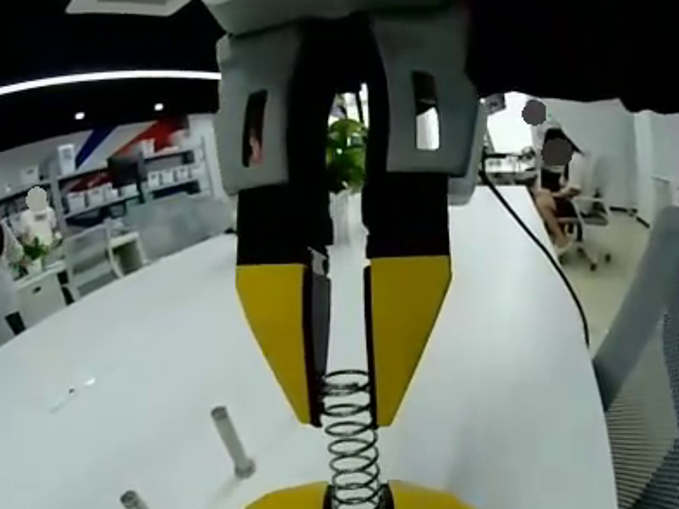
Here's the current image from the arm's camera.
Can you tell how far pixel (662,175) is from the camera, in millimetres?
3031 mm
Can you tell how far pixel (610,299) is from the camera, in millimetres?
2093 mm
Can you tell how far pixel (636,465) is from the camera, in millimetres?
165 mm
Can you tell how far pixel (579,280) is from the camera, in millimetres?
2533 mm
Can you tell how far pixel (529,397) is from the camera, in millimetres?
252 mm
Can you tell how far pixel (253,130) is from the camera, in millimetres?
108 mm
